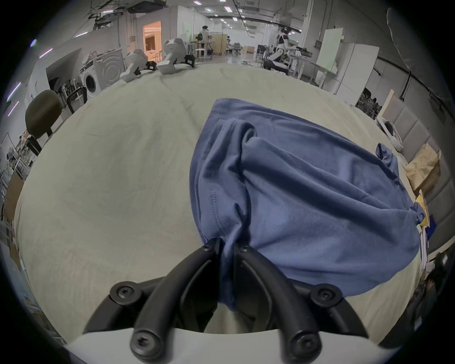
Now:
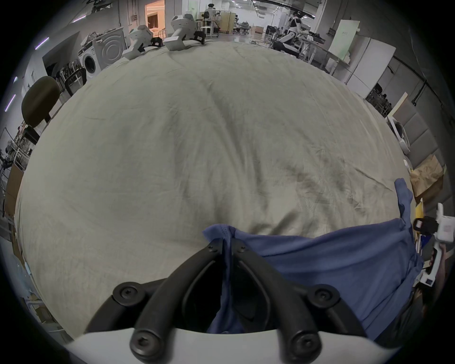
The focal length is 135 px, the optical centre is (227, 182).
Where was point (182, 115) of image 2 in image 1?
[163, 131]
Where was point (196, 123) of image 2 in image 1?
[174, 137]
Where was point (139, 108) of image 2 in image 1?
[130, 127]
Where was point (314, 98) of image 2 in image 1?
[290, 108]
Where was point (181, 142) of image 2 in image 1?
[159, 152]
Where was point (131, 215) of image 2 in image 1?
[114, 210]
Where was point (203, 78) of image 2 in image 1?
[186, 99]
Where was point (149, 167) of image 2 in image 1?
[132, 173]
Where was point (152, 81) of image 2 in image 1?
[143, 103]
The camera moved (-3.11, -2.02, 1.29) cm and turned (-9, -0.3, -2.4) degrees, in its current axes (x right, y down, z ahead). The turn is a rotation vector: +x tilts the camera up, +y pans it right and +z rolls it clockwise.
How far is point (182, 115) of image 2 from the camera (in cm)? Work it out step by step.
Same point in image 1: (163, 131)
Lens distortion: too large to triangulate
Depth ≈ 13.9 cm
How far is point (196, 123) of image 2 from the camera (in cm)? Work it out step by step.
Same point in image 1: (174, 137)
Lens distortion: too large to triangulate
Depth ≈ 13.4 cm
